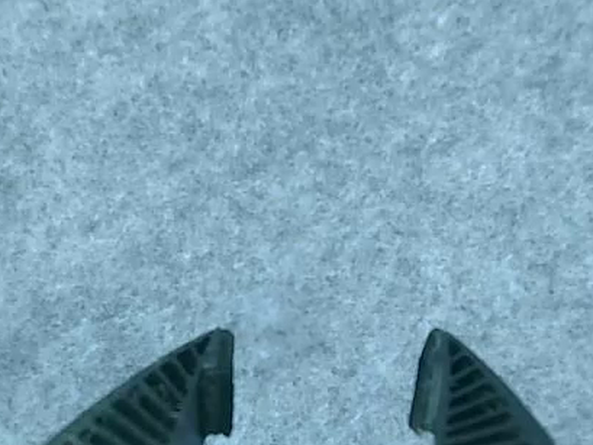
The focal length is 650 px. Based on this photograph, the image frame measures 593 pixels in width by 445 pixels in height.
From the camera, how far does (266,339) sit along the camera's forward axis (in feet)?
0.550

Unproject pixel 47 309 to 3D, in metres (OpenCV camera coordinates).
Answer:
(-0.065, 0.023, 0.168)

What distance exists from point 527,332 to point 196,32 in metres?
0.111

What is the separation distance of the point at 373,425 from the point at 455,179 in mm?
66

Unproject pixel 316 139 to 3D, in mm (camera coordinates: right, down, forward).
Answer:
(5, -20, 162)

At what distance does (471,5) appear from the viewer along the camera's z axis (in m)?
0.157

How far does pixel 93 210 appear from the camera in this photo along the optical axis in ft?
0.541

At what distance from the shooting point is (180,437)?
9.5cm

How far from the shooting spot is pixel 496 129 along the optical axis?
160 mm

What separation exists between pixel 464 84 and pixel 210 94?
0.062 metres

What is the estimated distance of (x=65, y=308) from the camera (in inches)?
6.62

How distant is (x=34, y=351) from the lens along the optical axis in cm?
17.0

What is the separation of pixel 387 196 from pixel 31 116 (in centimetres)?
9.2

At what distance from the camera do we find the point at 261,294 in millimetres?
167

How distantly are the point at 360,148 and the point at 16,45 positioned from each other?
8.9cm

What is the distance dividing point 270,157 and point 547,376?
0.290ft

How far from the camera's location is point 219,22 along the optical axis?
0.159 metres

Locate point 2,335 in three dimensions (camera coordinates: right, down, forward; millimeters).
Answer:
(-77, 30, 169)
